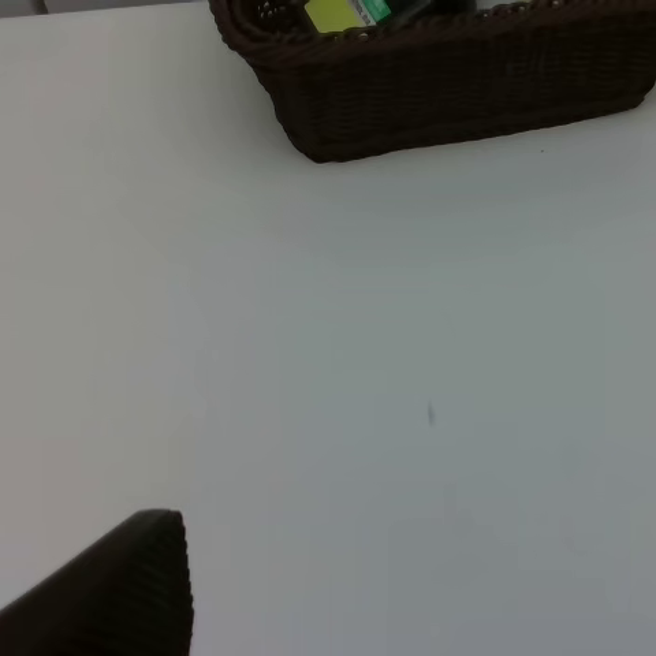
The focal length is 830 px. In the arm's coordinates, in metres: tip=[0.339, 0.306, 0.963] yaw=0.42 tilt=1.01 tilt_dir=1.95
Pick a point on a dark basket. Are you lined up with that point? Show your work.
Dark basket: pixel (457, 81)
Going straight down, the gripper lands: below the image
Offset right in the image ≈ 0.023 m
Offset up in the image ≈ 0.355 m
Image right, in the arm's axes = (cos(yaw), sin(yaw)) = (cos(0.42), sin(0.42)) = (0.913, 0.408)
Image up, in the arm's axes = (-sin(yaw), cos(yaw)) = (-0.408, 0.913)
Move = offset right × image right + offset up × image up = 0.023 × (0.913, 0.408) + 0.355 × (-0.408, 0.913) = (-0.124, 0.333) m
New position = tip + move = (0.339, 0.306) + (-0.124, 0.333) = (0.215, 0.639) m
Length of the move = √((-0.124)² + 0.333²) = 0.355 m
Lined up (within 0.02 m)? 0.355 ≥ 0.02, so no
